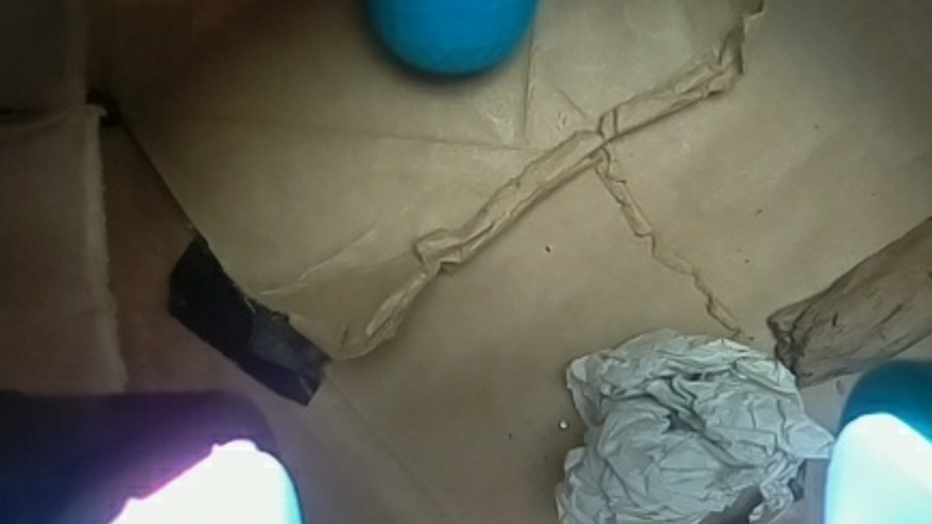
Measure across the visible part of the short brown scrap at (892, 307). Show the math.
Physical span ≈ 2.5 cm
Opposite edges: (864, 260), (915, 344)
Span in the image = sqrt((915 - 864)^2 + (344 - 260)^2) = 98 px
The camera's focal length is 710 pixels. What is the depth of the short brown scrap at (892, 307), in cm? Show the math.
Depth = focal length * physical span / span in the image = 710 * 2.5 / 98 = 18.1 cm
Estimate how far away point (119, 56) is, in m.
0.176
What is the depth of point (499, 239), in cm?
18.6
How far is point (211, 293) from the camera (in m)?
0.180
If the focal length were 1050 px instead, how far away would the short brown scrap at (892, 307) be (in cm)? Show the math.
Depth = focal length * physical span / span in the image = 1050 * 2.5 / 98 = 26.8 cm
